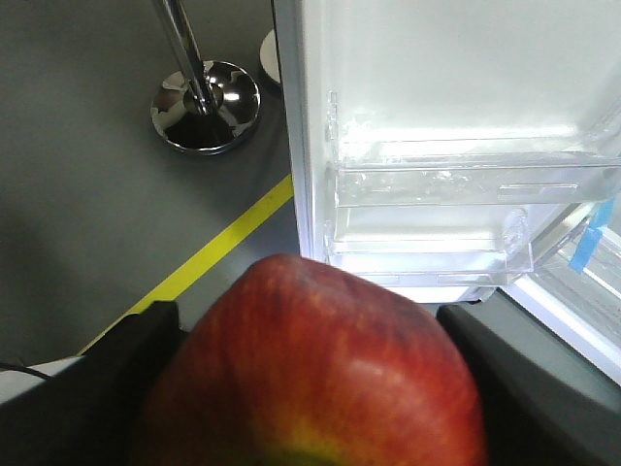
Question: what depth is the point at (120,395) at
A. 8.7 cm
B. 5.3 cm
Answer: A

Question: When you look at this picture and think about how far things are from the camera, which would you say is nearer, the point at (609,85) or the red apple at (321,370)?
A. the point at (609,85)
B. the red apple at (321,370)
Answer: B

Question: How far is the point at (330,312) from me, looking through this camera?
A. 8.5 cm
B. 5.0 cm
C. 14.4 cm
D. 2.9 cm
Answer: A

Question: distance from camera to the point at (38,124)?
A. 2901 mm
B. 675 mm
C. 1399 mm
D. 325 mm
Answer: C

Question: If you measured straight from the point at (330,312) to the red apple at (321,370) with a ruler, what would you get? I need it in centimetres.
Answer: 1.1 cm

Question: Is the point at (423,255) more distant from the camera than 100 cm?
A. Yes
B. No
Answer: B

